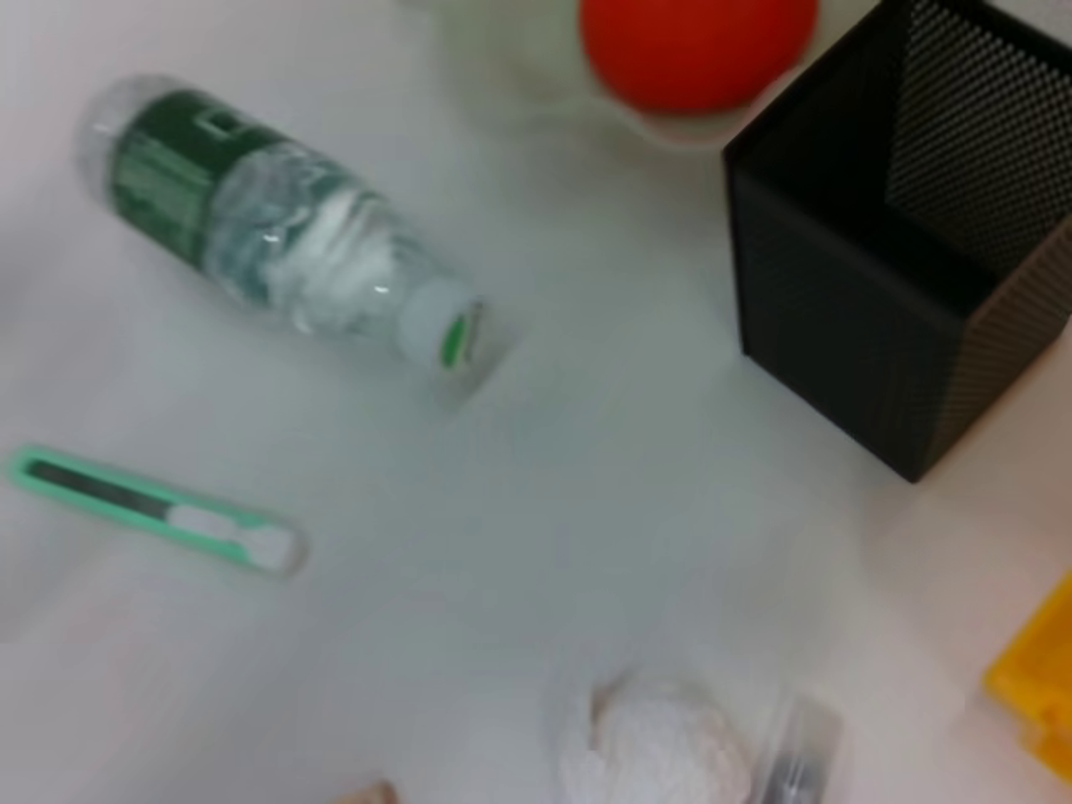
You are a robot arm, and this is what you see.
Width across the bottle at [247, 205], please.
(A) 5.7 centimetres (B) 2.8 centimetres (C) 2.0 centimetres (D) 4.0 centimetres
(A) 5.7 centimetres
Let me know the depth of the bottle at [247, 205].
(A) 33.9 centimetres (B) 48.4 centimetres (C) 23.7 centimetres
(A) 33.9 centimetres
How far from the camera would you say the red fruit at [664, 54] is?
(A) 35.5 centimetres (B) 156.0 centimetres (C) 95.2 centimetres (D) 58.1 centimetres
(A) 35.5 centimetres
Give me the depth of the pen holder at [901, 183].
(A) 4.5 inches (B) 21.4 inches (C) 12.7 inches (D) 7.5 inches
(C) 12.7 inches
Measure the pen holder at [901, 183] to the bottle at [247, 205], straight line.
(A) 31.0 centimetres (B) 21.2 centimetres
(B) 21.2 centimetres
